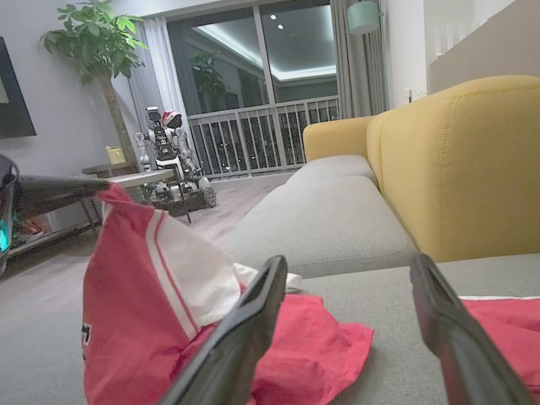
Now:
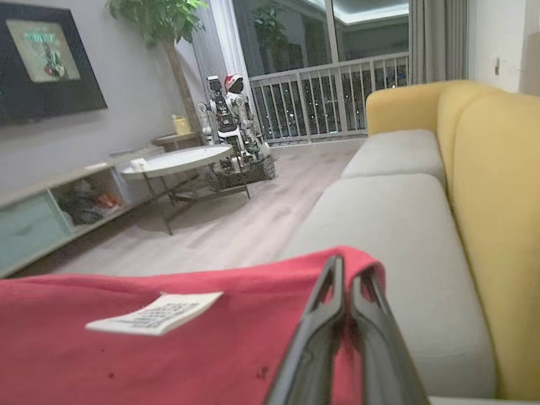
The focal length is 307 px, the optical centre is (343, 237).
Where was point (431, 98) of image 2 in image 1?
[360, 128]
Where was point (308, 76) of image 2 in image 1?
[247, 116]
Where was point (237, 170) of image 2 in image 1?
[176, 198]
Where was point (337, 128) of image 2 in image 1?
[276, 162]
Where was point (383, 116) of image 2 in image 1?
[319, 143]
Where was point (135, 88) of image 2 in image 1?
[66, 118]
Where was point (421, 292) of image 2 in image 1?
[358, 224]
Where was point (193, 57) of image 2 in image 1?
[129, 95]
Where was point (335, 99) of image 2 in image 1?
[273, 137]
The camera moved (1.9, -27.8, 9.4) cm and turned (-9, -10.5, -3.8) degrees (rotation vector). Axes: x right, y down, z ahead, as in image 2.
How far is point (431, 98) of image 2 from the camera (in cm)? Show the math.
In image 1: (360, 128)
Lens distortion: small
With the camera's turn undone = (360, 128) rotated by (9, 10.5, 3.8) degrees = (431, 69)
Disparity in y = 69 - 98 = -29 px
Pixels from centre = 69 - 237 = -168 px
Depth = (focal length × move down - pixels from centre × move ahead) / disparity = (307 × (-27.8) - (-168) × 9.4) / (-29) = (-8534.6 - (-1579.2)) / (-29) = -6955.4 / (-29) = 239.8 cm
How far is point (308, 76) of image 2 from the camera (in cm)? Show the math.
In image 1: (247, 116)
Lens distortion: small
With the camera's turn undone = (247, 116) rotated by (9, 10.5, 3.8) degrees = (311, 57)
Disparity in y = 57 - 76 = -19 px
Pixels from centre = 57 - 237 = -180 px
Depth = (focal length × move down - pixels from centre × move ahead) / disparity = (307 × (-27.8) - (-180) × 9.4) / (-19) = (-8534.6 - (-1692)) / (-19) = -6842.6 / (-19) = 360.1 cm
